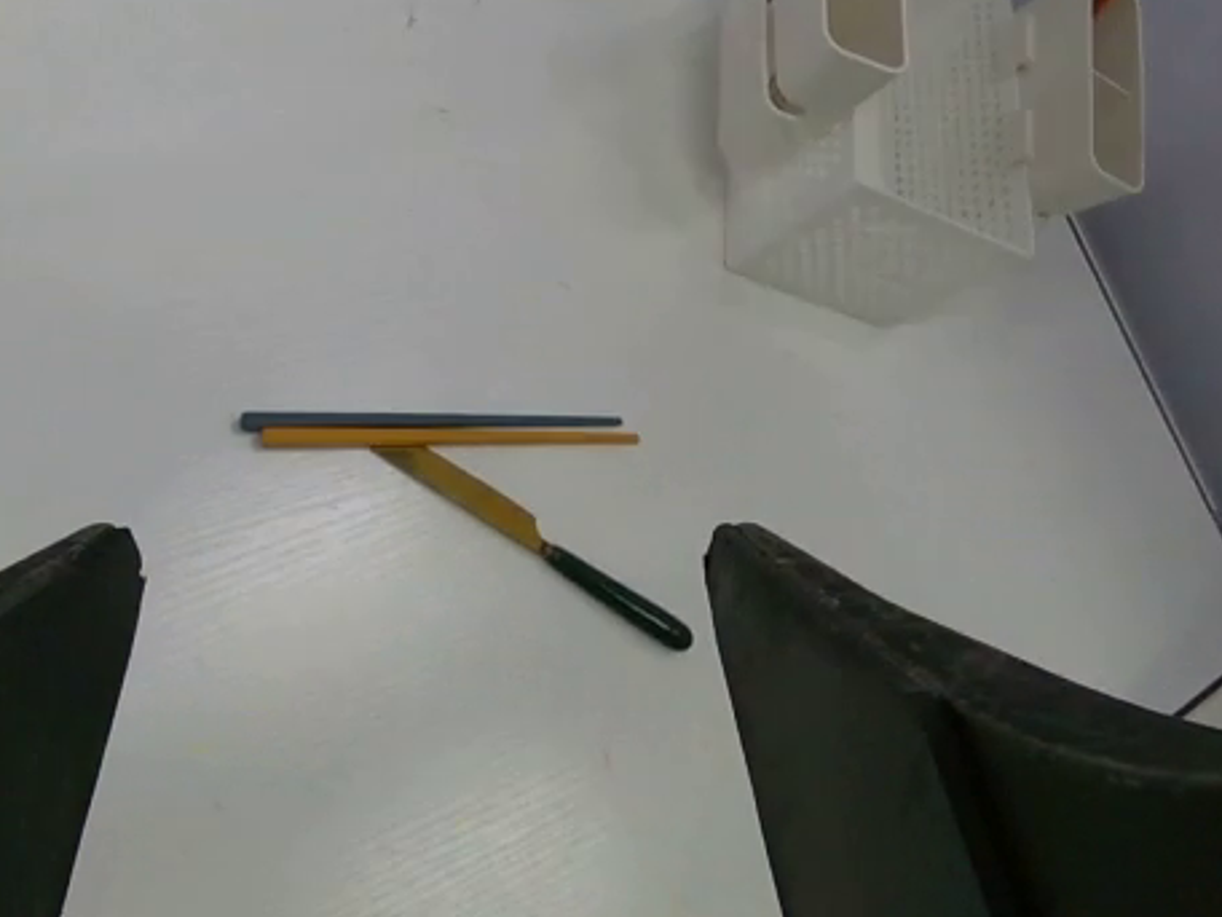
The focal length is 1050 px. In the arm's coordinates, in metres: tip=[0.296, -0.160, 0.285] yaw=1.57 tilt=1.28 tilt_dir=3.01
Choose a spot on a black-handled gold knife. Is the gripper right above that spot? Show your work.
Black-handled gold knife: pixel (416, 462)
Where the gripper would land: (145, 716)
Gap right in the image ≈ 0.106 m
Gap up in the image ≈ 0.111 m
Image right, in the arm's axes = (cos(yaw), sin(yaw)) = (cos(1.57), sin(1.57)) = (0.001, 1.000)
Image up, in the arm's axes = (-sin(yaw), cos(yaw)) = (-1.000, 0.001)
Move = gap right · image right + gap up · image up = 0.106 · (0.001, 1.000) + 0.111 · (-1.000, 0.001) = (-0.111, 0.106) m
Goal = tip + move = (0.296, -0.160) + (-0.111, 0.106) = (0.185, -0.054) m
Length of the move = √((-0.111)² + 0.106²) = 0.153 m
Lined up (within 0.02 m)? 0.153 ≥ 0.02, so no
